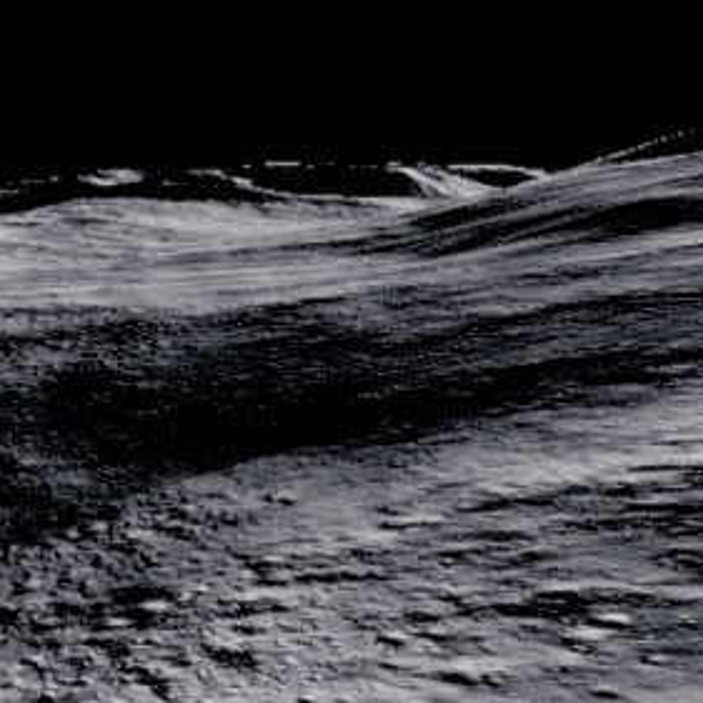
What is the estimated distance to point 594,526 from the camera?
23.8 metres

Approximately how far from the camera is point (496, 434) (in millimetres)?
36753

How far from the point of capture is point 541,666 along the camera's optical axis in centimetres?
1592

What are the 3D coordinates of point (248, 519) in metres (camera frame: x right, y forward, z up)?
(-4.32, 32.85, -7.11)

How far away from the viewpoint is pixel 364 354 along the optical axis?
56832mm

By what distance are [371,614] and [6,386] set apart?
53224 mm

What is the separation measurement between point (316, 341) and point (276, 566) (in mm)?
37892

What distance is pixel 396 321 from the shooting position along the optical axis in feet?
214

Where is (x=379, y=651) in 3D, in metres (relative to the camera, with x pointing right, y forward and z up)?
(0.65, 17.97, -6.96)

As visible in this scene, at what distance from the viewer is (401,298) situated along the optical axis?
75449mm

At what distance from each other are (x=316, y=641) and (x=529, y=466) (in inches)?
564

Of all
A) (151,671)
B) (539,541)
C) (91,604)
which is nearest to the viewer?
(151,671)

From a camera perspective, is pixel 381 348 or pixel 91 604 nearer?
pixel 91 604

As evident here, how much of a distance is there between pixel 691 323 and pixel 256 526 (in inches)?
1114

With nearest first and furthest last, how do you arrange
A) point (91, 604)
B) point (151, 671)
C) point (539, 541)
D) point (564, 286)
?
point (151, 671) < point (539, 541) < point (91, 604) < point (564, 286)

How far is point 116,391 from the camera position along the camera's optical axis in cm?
5902

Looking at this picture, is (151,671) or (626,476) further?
(626,476)

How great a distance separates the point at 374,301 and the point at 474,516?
166 ft

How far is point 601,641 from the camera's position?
16676 mm

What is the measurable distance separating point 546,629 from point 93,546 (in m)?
22.3

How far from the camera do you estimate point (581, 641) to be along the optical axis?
16806 mm

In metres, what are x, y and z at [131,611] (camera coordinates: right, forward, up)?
(-7.25, 24.77, -8.63)
